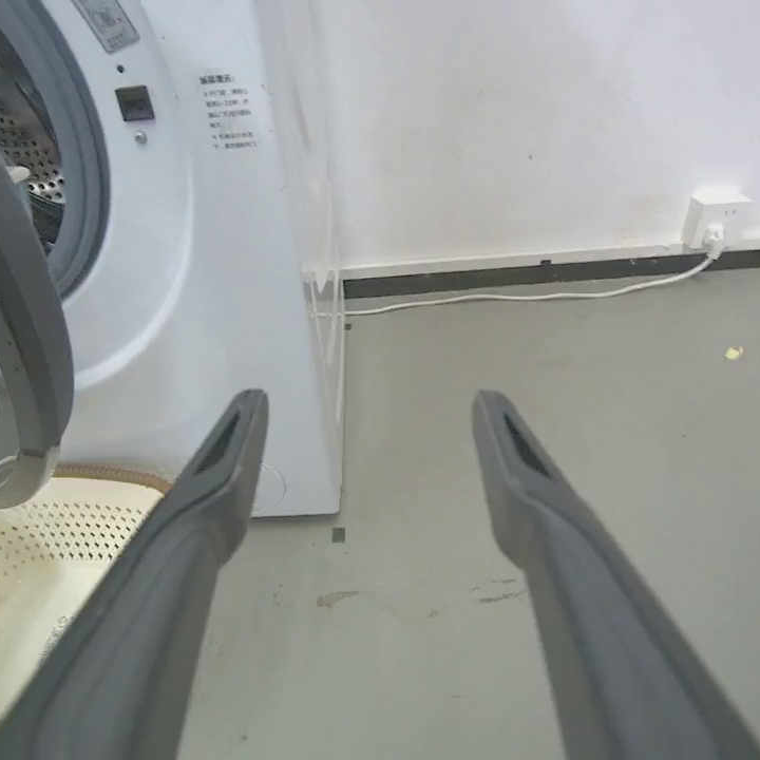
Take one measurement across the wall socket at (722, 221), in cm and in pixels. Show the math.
True span ≈ 10.5 cm
Edges: (688, 212), (743, 227)
Span in the image = sqrt((743 - 688)^2 + (227 - 212)^2) = 57 px
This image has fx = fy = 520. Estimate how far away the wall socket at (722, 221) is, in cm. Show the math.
Depth = focal length * true span / span in the image = 520 * 10.5 / 57 = 95.8 cm
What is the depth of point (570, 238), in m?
0.963
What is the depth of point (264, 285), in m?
0.420
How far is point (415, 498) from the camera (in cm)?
66.6
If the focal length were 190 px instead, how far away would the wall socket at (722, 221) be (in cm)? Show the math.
Depth = focal length * true span / span in the image = 190 * 10.5 / 57 = 35.0 cm
